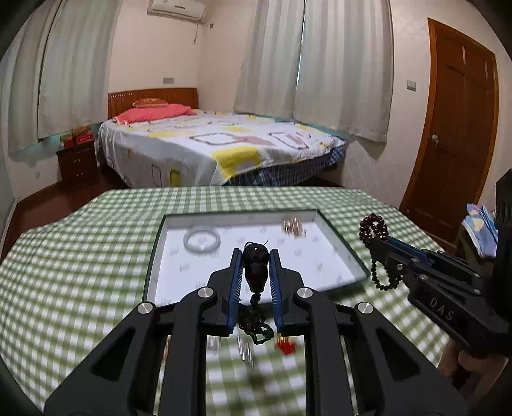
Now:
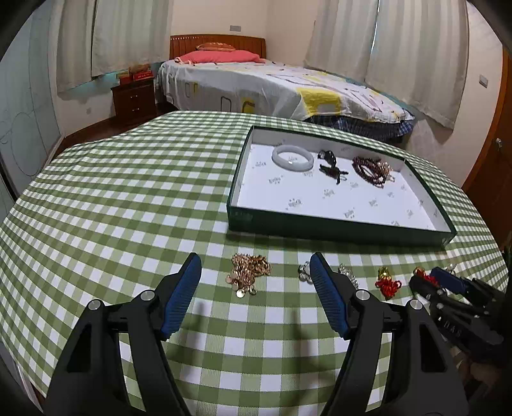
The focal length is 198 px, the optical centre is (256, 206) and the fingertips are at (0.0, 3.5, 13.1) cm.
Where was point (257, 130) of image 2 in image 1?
[170, 218]
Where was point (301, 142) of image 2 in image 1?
[209, 221]
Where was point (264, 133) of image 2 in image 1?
[175, 219]
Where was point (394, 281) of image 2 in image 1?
[291, 343]
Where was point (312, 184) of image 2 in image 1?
[216, 265]
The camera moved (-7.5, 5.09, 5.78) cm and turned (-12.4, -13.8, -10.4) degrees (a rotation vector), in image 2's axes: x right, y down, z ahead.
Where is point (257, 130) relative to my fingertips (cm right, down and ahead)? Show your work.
Same point in image 1: (170, 218)
Lens distortion: too large to triangulate
Estimated depth: about 32.9 cm
Right of the camera: about 0.2 cm
Down from the camera: about -13.4 cm
From the fingertips = (right, down, depth) - fingertips = (0.2, -13.4, 32.9) - (0.0, 3.5, 13.1) = (0.2, -16.9, 19.8) cm
Would closing now pinch that exact spot? no
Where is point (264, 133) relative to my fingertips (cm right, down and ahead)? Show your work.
Same point in image 1: (175, 219)
Lens distortion: too large to triangulate
Estimated depth: about 33.1 cm
Right of the camera: about 1.4 cm
Down from the camera: about -12.9 cm
From the fingertips = (right, down, depth) - fingertips = (1.4, -12.9, 33.1) - (0.0, 3.5, 13.1) = (1.4, -16.4, 20.0) cm
Would closing now pinch that exact spot? no
